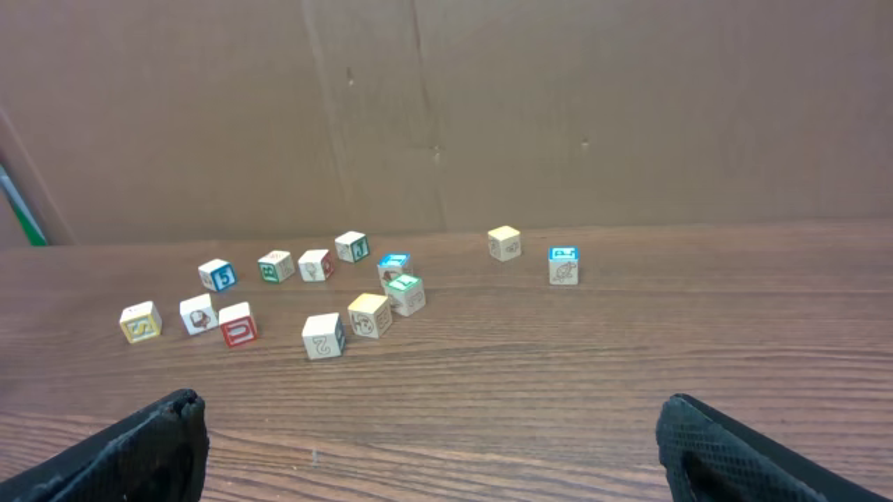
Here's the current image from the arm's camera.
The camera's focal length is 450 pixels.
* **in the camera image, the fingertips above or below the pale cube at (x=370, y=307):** below
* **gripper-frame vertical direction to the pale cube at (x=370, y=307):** down
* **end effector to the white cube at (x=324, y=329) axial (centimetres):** 27
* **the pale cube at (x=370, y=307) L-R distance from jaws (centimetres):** left: 7
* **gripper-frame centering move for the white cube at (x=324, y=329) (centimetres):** left: 11; down: 17
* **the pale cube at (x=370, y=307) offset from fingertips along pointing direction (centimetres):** 30
